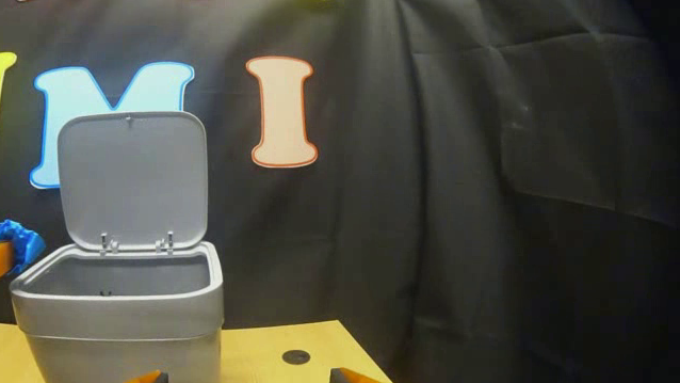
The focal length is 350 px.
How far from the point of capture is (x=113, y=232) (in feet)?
1.181

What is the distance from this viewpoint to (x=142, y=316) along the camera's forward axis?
0.219 metres

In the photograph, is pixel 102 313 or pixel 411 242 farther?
pixel 411 242

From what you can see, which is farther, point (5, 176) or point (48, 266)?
point (5, 176)

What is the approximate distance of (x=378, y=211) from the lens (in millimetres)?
863

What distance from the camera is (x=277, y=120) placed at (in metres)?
0.760

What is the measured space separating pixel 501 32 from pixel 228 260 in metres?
0.917

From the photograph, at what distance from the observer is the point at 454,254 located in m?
0.789

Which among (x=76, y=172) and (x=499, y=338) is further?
(x=499, y=338)

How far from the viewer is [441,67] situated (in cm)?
82.1

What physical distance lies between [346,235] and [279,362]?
39.1 cm

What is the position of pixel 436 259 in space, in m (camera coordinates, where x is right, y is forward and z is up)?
(0.247, 0.815, -0.181)

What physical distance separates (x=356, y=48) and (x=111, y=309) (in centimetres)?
87.9

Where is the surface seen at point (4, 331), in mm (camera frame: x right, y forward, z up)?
(-700, 400, -330)

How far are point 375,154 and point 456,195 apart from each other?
23.1 centimetres

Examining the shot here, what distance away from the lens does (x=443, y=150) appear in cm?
82.0

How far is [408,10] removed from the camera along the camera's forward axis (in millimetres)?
869

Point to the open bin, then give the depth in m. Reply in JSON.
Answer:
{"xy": [119, 318], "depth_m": 0.210}
